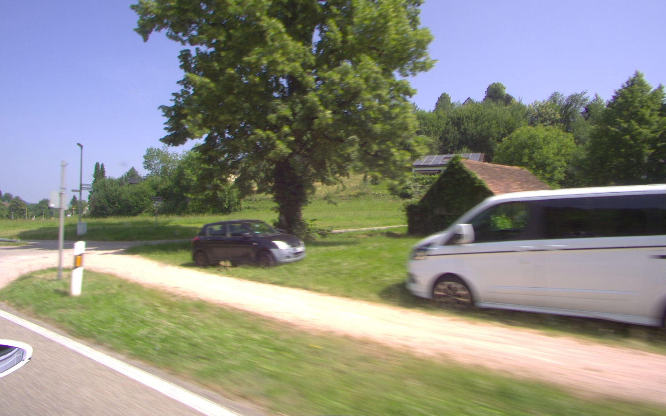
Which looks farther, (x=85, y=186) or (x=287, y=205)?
(x=85, y=186)

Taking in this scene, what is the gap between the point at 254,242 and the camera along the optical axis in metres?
10.2

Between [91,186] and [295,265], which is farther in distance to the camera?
[91,186]

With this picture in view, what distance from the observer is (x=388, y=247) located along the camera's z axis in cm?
1226

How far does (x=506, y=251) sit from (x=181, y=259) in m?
11.1

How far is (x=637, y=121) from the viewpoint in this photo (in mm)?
29513

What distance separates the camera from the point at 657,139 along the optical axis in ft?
93.1

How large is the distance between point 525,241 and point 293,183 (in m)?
14.7

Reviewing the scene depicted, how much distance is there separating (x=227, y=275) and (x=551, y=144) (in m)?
56.6

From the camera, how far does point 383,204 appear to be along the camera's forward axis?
60.4 m

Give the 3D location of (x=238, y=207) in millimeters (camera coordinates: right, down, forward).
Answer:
(-19623, -1317, 70547)

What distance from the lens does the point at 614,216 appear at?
175 inches

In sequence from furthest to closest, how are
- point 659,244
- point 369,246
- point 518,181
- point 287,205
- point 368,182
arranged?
1. point 368,182
2. point 518,181
3. point 287,205
4. point 369,246
5. point 659,244

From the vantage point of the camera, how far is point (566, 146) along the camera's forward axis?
49755 millimetres

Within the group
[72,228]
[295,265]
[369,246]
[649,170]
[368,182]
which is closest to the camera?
[295,265]

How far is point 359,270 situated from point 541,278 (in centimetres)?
464

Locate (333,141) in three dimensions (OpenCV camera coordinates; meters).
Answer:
(0.00, -3.11, 15.22)

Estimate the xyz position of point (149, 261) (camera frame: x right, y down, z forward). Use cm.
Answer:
(-676, 167, 1253)

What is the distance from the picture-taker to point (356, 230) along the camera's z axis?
27.7 meters

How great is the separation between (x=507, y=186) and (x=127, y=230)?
2452cm

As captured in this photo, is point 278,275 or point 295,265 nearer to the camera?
point 278,275

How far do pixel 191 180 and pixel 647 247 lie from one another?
78.3 m

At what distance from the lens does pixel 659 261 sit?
4.22 metres
